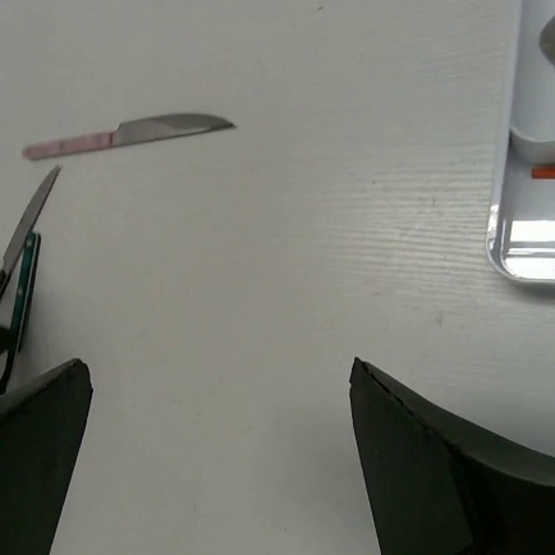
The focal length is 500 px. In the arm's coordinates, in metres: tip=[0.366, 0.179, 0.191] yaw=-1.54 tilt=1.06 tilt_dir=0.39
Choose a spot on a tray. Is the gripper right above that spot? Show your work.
Tray: at (542, 220)
Where the gripper would land: (387, 362)
Error right in the picture ≈ 0.082 m
Error up in the picture ≈ 0.074 m
Picture right, in the arm's axes = (cos(yaw), sin(yaw)) = (cos(-1.54), sin(-1.54)) = (0.031, -1.000)
Picture up, in the arm's axes = (-sin(yaw), cos(yaw)) = (1.000, 0.031)
Move = error right × picture right + error up × picture up = 0.082 × (0.031, -1.000) + 0.074 × (1.000, 0.031) = (0.077, -0.080) m
New position = tip + move = (0.366, 0.179) + (0.077, -0.080) = (0.443, 0.099) m
Length of the move = √(0.077² + (-0.080)²) = 0.111 m
Lined up (within 0.02 m)? 0.111 ≥ 0.02, so no
